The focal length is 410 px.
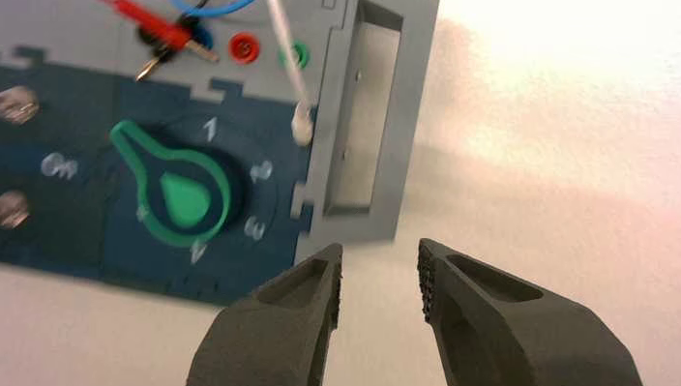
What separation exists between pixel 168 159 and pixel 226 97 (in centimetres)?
4.1

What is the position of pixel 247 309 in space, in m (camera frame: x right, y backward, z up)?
(-0.019, -0.086, -0.024)

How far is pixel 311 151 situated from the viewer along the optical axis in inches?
7.93

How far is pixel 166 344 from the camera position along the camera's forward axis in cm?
25.9

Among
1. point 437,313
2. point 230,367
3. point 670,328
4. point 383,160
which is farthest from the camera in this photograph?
point 670,328

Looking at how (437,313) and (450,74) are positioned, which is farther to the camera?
(450,74)

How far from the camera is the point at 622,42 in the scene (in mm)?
209

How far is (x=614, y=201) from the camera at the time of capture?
0.722 ft

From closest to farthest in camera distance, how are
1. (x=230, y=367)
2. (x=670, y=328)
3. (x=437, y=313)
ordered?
(x=230, y=367), (x=437, y=313), (x=670, y=328)

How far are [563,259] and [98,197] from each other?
9.98 inches

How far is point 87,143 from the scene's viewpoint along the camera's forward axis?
21.3 centimetres

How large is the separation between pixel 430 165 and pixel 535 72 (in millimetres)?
76

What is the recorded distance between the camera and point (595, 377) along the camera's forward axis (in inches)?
2.71

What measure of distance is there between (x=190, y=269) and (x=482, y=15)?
20.4 centimetres

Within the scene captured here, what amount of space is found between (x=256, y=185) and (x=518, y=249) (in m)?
0.148

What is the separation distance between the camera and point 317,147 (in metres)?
0.201

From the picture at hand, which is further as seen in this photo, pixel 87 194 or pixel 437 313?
pixel 87 194

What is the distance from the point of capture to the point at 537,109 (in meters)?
0.219

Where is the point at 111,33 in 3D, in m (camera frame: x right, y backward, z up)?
(-0.112, -0.204, 0.079)

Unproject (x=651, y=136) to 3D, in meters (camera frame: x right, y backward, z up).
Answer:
(0.169, -0.213, 0.030)

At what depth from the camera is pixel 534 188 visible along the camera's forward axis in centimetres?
22.4

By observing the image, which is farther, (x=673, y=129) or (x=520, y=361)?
(x=673, y=129)

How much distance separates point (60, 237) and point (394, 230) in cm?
17.5
